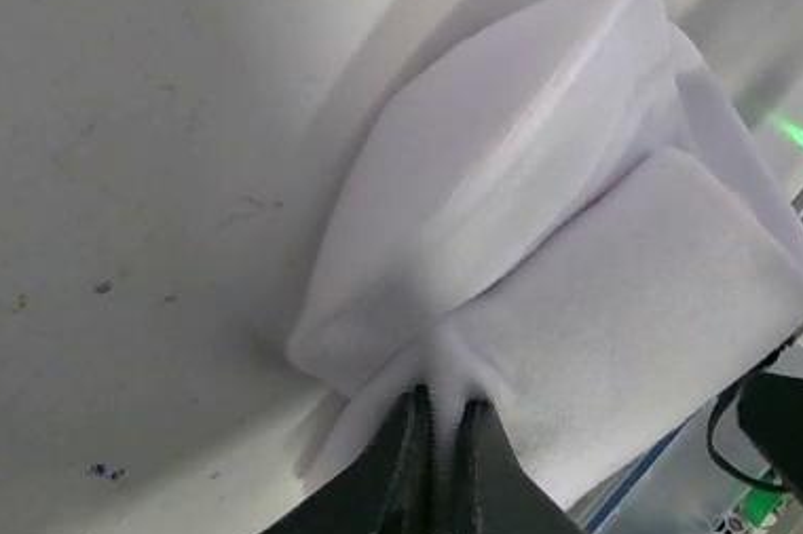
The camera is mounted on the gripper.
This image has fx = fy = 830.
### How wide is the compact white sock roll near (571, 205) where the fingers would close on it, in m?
0.088m

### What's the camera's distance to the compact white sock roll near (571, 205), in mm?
145mm

